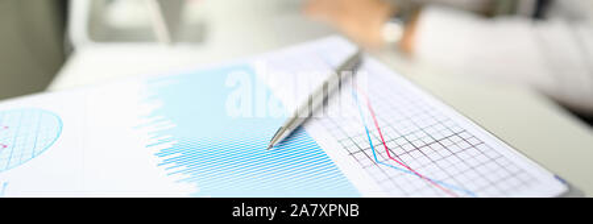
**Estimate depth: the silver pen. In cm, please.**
38.4 centimeters

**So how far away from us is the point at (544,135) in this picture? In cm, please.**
38.1 centimeters

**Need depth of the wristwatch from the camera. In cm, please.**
60.4 centimeters

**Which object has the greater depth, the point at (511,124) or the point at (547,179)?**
The point at (511,124)

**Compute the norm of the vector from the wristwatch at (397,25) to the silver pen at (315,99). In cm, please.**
26.3 centimeters

